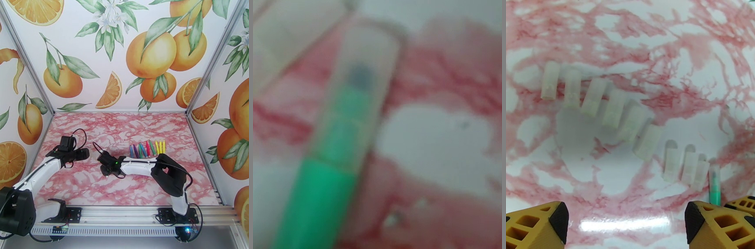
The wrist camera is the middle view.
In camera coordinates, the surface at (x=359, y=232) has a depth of 9.8 cm.
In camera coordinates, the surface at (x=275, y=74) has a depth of 9.8 cm.
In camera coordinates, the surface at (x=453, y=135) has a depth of 10.2 cm.
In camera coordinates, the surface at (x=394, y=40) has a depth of 10.2 cm.
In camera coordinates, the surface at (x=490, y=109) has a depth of 10.3 cm.
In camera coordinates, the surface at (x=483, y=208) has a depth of 10.2 cm.
